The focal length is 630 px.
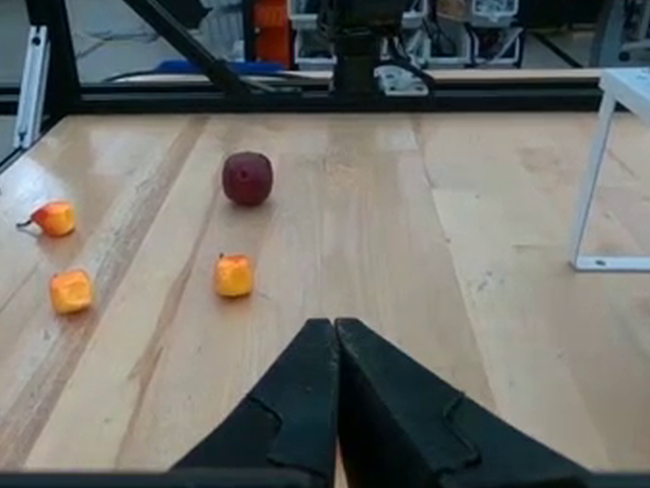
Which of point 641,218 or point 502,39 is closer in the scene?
point 641,218

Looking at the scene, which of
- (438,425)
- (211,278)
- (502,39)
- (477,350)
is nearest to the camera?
(438,425)

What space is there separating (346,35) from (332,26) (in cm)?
1.9

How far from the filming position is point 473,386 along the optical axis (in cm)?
34.8

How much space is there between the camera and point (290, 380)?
7.9 centimetres

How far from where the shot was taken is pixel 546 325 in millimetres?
397

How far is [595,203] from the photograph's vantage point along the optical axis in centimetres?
53.9

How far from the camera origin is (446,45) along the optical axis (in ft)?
7.801

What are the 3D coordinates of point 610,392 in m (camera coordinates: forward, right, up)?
(0.347, 0.152, -0.079)

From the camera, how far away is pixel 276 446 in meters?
0.062

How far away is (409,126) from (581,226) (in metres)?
0.310

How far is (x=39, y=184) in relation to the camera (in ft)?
1.887

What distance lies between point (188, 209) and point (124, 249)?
8.0cm

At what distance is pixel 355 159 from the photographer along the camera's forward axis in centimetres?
62.6

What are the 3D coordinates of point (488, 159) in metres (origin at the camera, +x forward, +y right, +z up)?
(0.624, 0.159, 0.083)

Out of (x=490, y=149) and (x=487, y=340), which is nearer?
(x=487, y=340)

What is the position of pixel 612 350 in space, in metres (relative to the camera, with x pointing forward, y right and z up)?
(0.376, 0.166, -0.062)

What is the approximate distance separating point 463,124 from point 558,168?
141mm

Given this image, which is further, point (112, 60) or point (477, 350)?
point (112, 60)

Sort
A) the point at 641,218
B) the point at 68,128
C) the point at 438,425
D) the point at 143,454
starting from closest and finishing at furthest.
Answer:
the point at 438,425, the point at 143,454, the point at 641,218, the point at 68,128

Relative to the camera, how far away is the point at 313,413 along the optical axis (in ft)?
0.229

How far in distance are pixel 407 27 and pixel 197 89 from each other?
1723 millimetres

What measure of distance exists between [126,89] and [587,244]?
57.7 centimetres
